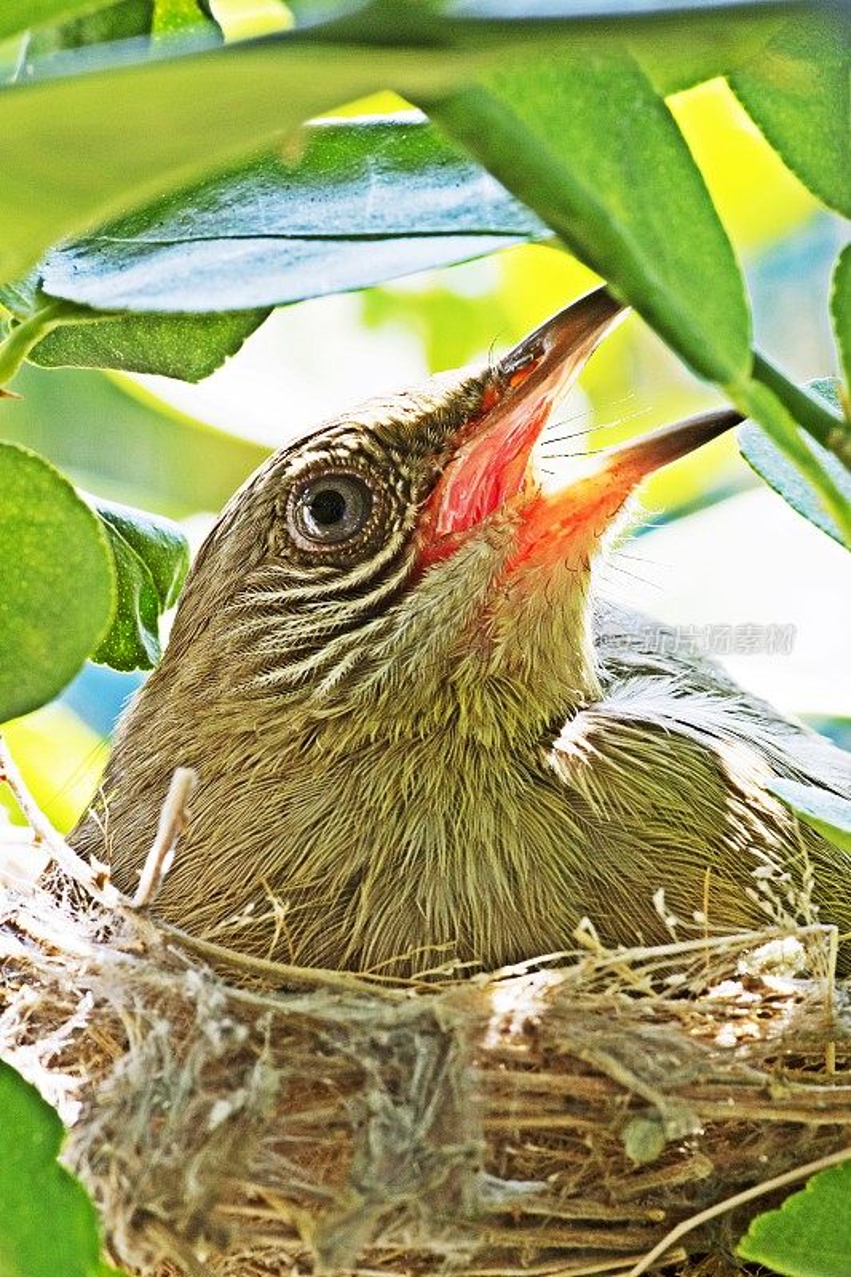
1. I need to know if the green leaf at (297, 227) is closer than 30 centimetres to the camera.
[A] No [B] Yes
[B]
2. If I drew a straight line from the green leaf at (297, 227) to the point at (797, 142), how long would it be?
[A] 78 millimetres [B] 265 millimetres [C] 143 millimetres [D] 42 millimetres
[D]
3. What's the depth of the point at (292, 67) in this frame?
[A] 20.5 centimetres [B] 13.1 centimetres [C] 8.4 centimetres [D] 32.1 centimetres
[B]
